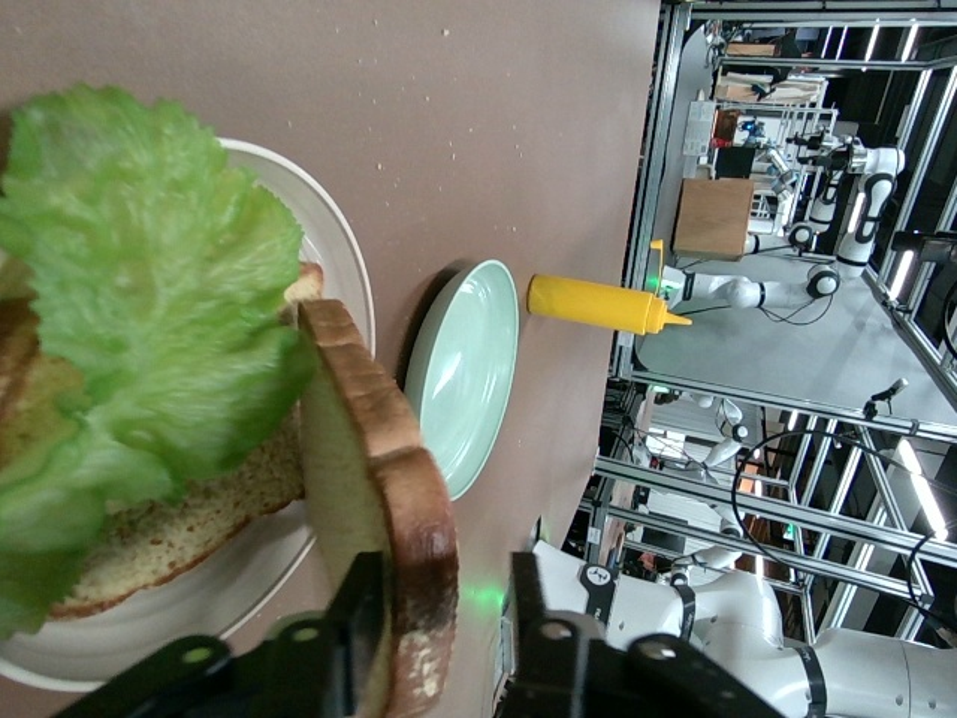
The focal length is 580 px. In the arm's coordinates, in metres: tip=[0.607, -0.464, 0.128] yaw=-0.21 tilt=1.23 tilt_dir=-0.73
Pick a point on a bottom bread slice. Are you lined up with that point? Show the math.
Bottom bread slice: pixel (148, 522)
Going straight down, the gripper lands at: (447, 584)
Error right in the picture ≈ -0.003 m
Error up in the picture ≈ -0.018 m (as if seen from straight overhead; perspective puts the point's pixel above the landing spot)
Picture right, in the arm's axes = (cos(yaw), sin(yaw)) = (cos(-0.21), sin(-0.21)) = (0.978, -0.208)
Picture up, in the arm's axes = (-sin(yaw), cos(yaw)) = (0.208, 0.978)
Move = error right × picture right + error up × picture up = -0.003 × (0.978, -0.208) + (-0.018) × (0.208, 0.978) = (-0.007, -0.017) m
Goal = tip + move = (0.607, -0.464) + (-0.007, -0.017) = (0.600, -0.481) m
Distance to move = √((-0.007)² + (-0.017)²) = 0.018 m
Lined up (within 0.02 m)? 0.018 < 0.02, so yes
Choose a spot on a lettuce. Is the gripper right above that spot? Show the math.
Lettuce: pixel (142, 329)
Going straight down, the gripper lands at: (447, 584)
Error right in the picture ≈ 0.011 m (as if seen from straight overhead; perspective puts the point's pixel left of the landing spot)
Error up in the picture ≈ 0.058 m
Picture right, in the arm's axes = (cos(yaw), sin(yaw)) = (cos(-0.21), sin(-0.21)) = (0.978, -0.208)
Picture up, in the arm's axes = (-sin(yaw), cos(yaw)) = (0.208, 0.978)
Move = error right × picture right + error up × picture up = 0.011 × (0.978, -0.208) + 0.058 × (0.208, 0.978) = (0.023, 0.054) m
Goal = tip + move = (0.607, -0.464) + (0.023, 0.054) = (0.630, -0.410) m
Distance to move = √(0.023² + 0.054²) = 0.059 m
Lined up (within 0.02 m)? 0.059 ≥ 0.02, so no
